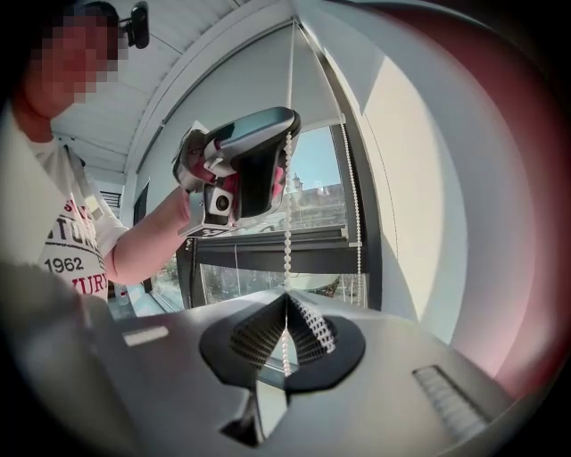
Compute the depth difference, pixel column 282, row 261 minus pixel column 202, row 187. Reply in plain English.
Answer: Compared with pixel column 202, row 187, pixel column 282, row 261 is farther from the lens by 27.6cm.
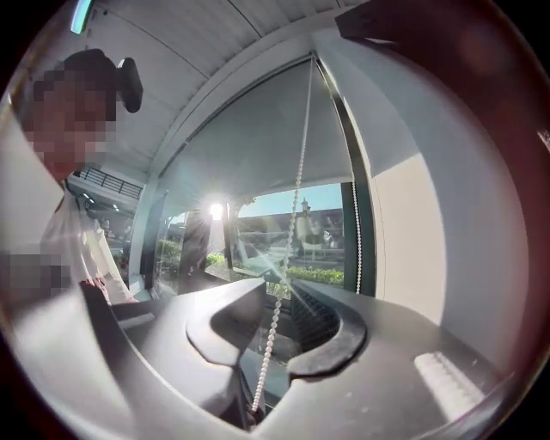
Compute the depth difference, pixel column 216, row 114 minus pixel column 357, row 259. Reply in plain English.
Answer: Compared with pixel column 357, row 259, pixel column 216, row 114 is farther from the lens by 72.3cm.
